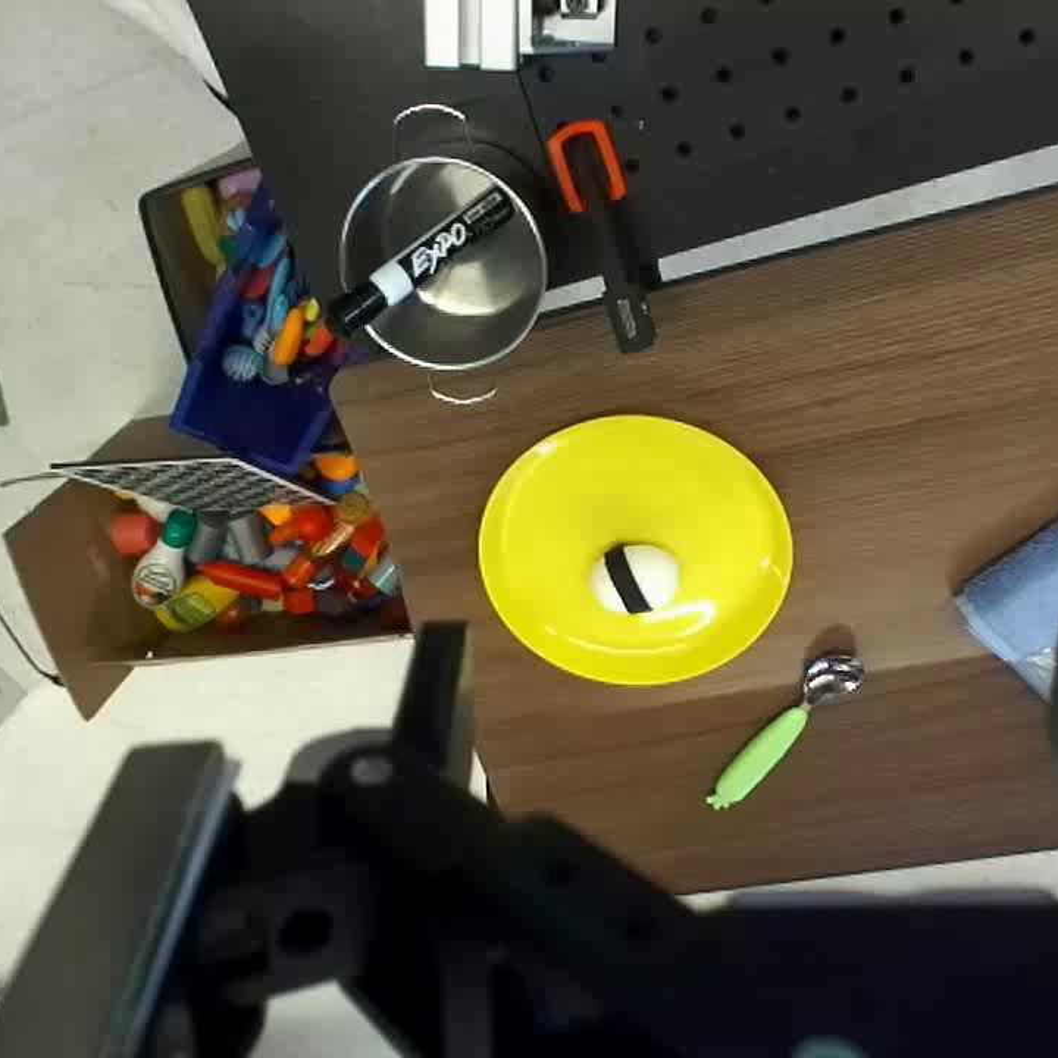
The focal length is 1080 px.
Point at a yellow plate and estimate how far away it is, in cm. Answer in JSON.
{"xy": [629, 479], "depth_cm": 64.3}
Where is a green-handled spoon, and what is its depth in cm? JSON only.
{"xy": [832, 678], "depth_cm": 69.5}
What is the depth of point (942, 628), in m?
0.681
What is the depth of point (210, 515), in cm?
146.1
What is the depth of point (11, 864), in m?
2.027
